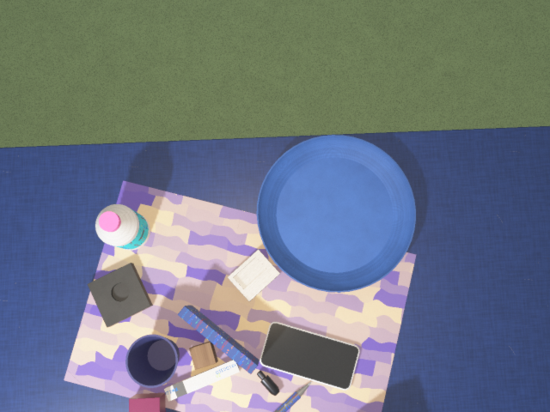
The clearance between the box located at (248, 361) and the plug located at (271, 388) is 0.010 m.
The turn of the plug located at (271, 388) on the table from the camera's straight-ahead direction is 41°.
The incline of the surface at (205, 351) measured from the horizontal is 0°.
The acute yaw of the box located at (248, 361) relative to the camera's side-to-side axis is 38°.
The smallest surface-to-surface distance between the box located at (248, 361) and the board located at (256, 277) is 0.064 m.
